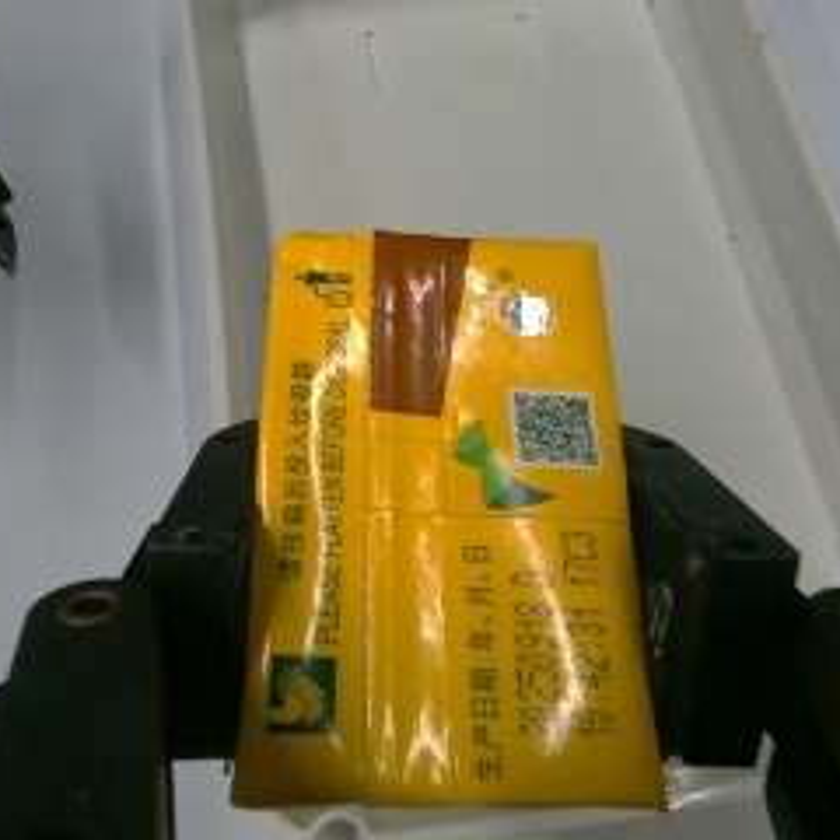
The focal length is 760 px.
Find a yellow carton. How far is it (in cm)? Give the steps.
Pixel: (449, 687)
Opposite edges: (264, 521), (628, 521)
Span in pixels = 628 − 264 = 364 px
Real span ≈ 3.9 cm
Depth = focal length × real span / span in pixels = 760 × 3.9 / 364 = 8.1 cm
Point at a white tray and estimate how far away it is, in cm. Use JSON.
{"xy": [467, 117], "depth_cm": 30.4}
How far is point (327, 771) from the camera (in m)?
0.07
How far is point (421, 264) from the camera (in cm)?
9.2
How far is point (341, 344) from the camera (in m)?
0.09
